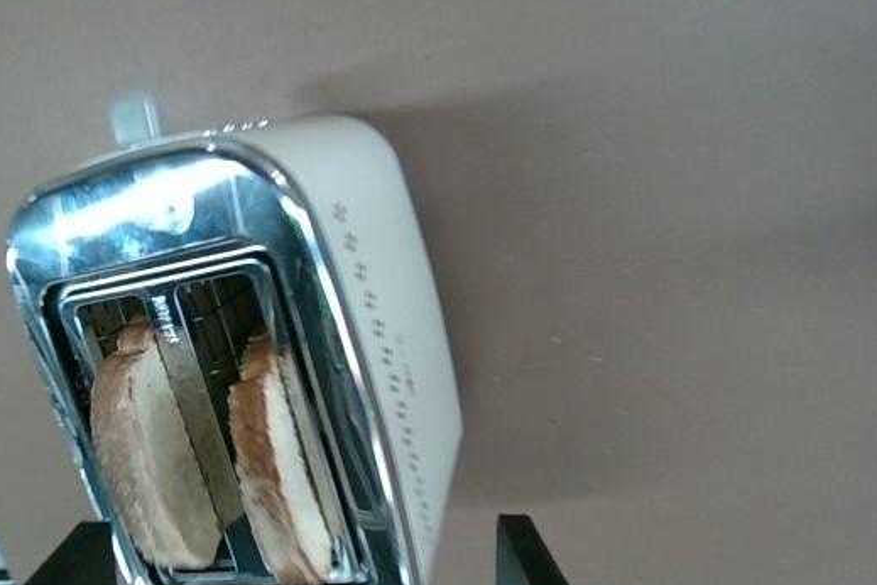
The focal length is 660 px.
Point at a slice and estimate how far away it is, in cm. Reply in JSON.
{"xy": [283, 508], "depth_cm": 25.1}
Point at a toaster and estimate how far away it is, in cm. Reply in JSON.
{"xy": [227, 235], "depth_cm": 25.3}
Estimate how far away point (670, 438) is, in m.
0.418
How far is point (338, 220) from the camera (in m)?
0.273
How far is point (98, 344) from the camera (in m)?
0.289
